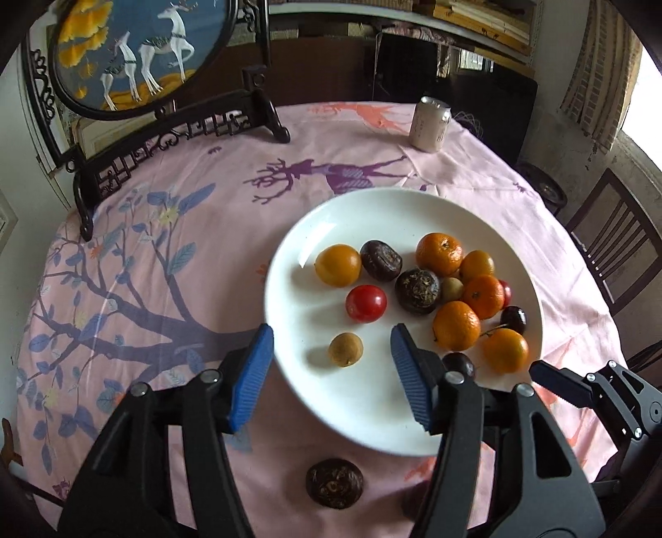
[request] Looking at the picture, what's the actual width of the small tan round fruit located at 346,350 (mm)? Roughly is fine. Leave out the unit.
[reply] 25
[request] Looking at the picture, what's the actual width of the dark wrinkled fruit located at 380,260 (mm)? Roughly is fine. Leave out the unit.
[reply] 39
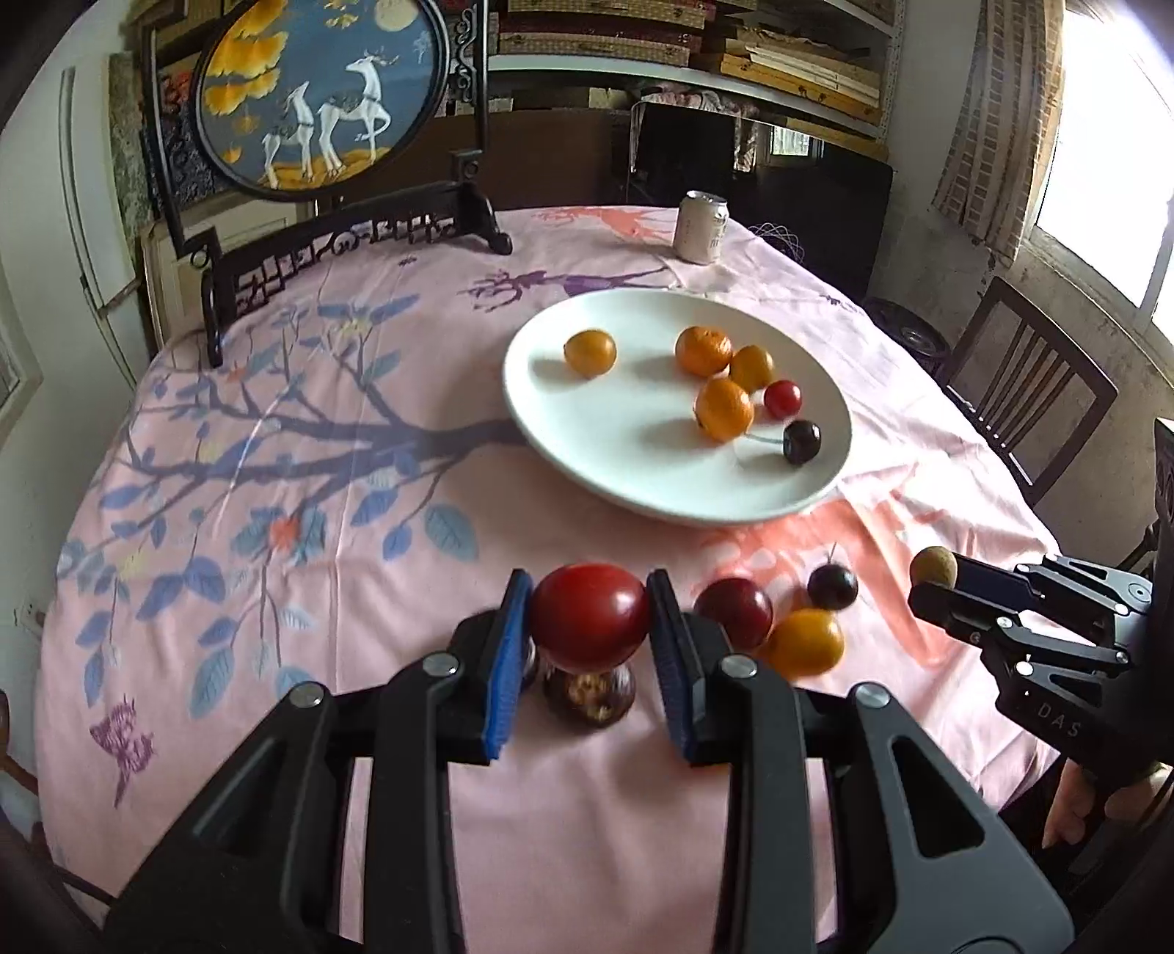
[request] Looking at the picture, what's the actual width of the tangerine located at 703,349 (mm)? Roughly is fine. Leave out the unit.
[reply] 43
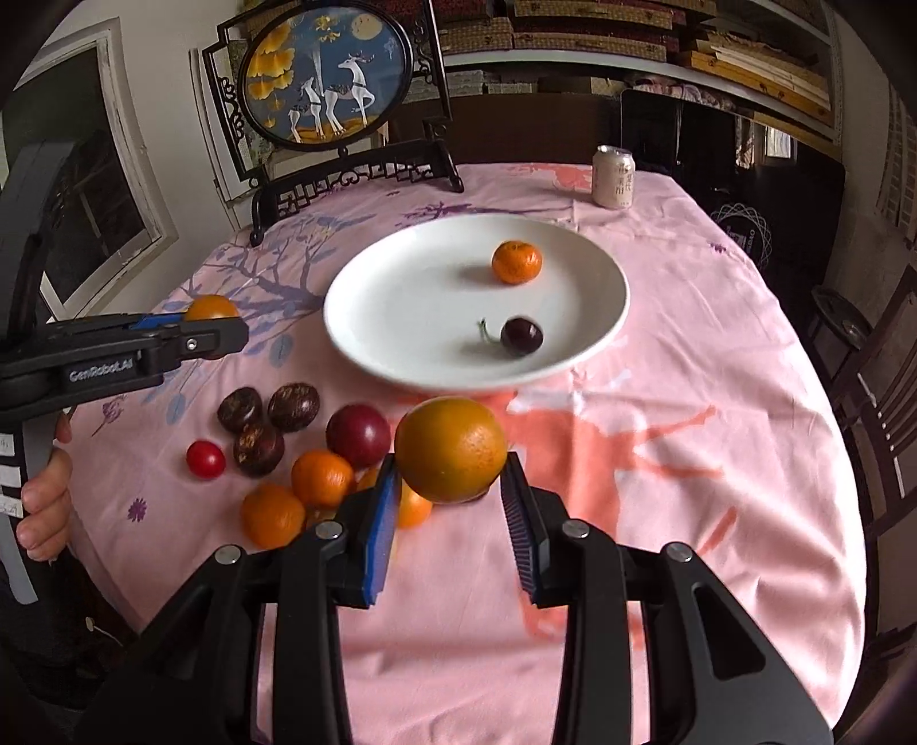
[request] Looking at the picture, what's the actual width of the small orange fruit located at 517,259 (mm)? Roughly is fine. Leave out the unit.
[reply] 45
